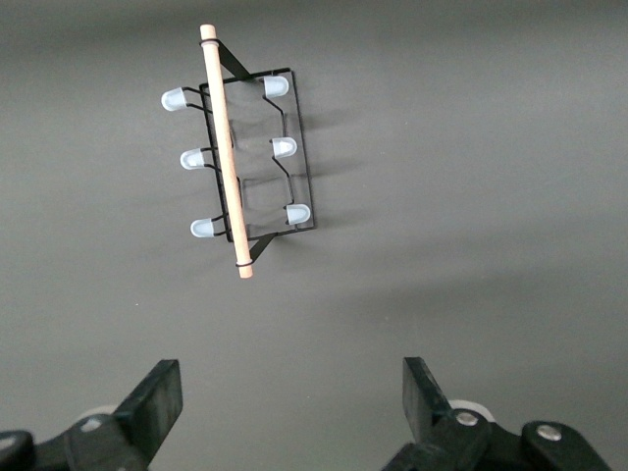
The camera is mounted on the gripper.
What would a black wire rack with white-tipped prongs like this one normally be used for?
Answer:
Holding cups or glasses
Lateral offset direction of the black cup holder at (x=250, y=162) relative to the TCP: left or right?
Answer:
Left.
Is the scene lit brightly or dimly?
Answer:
Dimly
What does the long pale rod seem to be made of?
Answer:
Light-coloured wood
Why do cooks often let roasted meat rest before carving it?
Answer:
Resting helps the meat hold on to its juices when it is cut.
